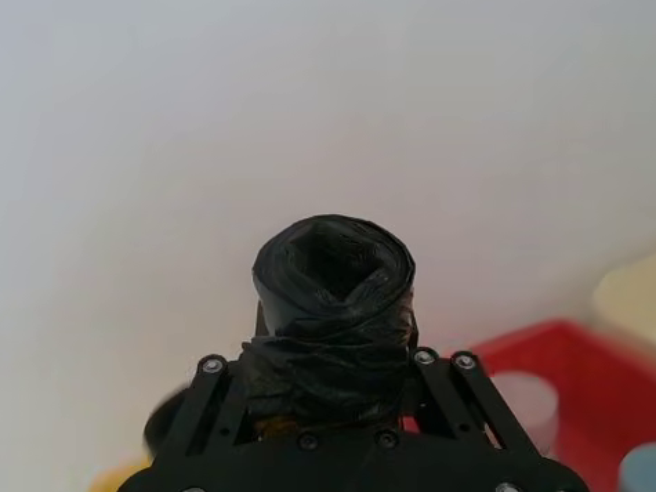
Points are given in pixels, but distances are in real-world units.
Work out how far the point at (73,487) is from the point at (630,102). The point at (630,102) lies at a distance from the point at (73,487) of about 54.4 cm.
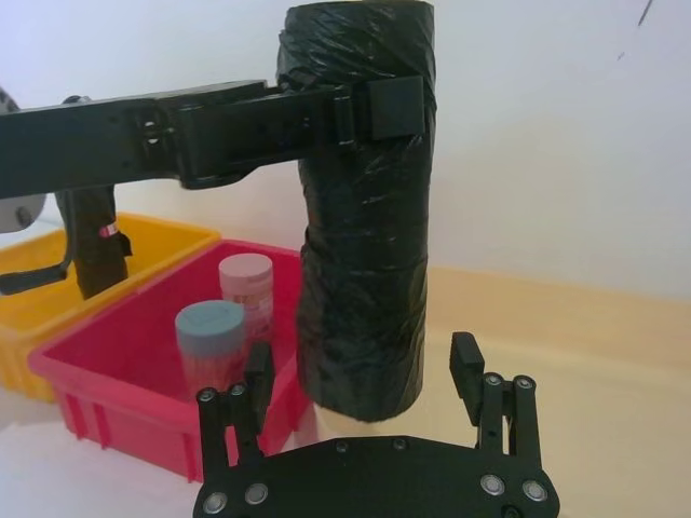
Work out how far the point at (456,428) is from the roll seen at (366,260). The roll seen at (366,260) lies at a distance from the point at (456,428) of about 23.8 cm.
